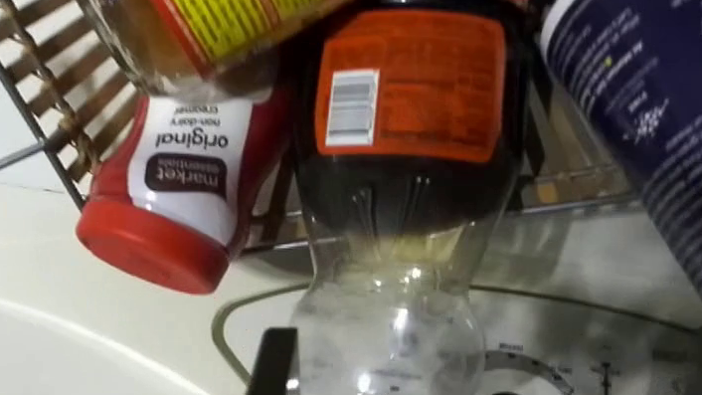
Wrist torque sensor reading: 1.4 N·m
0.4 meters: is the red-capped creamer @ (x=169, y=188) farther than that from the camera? No.
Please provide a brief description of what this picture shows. Several food containers, including a red-capped creamer and a dark bottle with an orange label, appear with a wire basket above a white surface bearing a printed dial.
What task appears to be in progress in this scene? Possibly handling items at a basket
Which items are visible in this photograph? Creamer container, orange-labelled bottle, yellow-labelled container, dark blue container, wire basket, printed dial
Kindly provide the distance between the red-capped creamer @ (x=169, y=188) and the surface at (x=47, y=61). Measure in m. 0.089 meters.
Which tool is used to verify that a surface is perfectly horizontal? A spirit level
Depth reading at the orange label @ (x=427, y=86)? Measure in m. 0.290 meters.
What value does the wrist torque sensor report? 1.4 N·m
